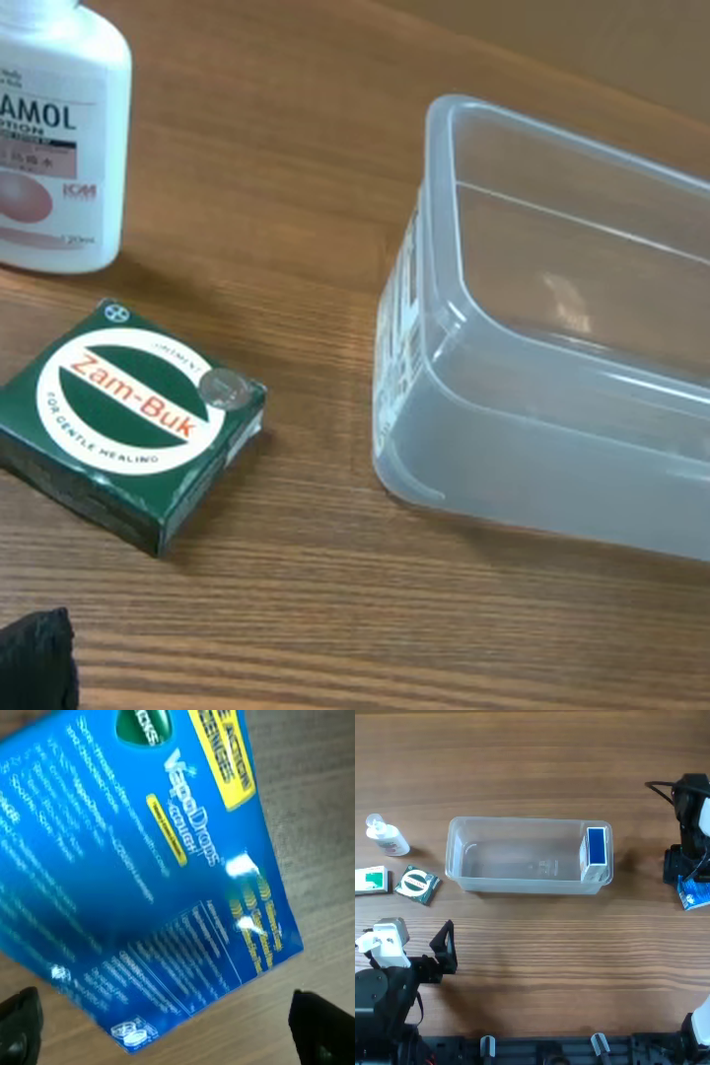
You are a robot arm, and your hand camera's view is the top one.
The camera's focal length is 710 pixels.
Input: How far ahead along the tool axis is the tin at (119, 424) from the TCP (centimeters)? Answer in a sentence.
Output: The remaining forward travel before the fingers are even with the tin at (119, 424) is 11.9 centimeters.
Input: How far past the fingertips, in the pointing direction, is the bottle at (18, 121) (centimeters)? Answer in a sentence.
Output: The forward offset of the bottle at (18, 121) from the gripper's fingertips along the approach axis is 16.5 centimeters.
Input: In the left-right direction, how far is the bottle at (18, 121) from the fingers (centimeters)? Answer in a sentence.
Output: The horizontal offset in the image from the tool tip to the bottle at (18, 121) is 12.6 centimeters to the left.
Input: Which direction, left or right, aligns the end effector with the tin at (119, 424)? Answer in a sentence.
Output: To reach the tin at (119, 424), the hand has to go left.
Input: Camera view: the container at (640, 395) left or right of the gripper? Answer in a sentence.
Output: Relative to the gripper, the container at (640, 395) is on the right.
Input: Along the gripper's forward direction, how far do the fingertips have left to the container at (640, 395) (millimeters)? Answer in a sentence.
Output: The along-axis distance from the fingertips to the container at (640, 395) works out to 115 millimeters.
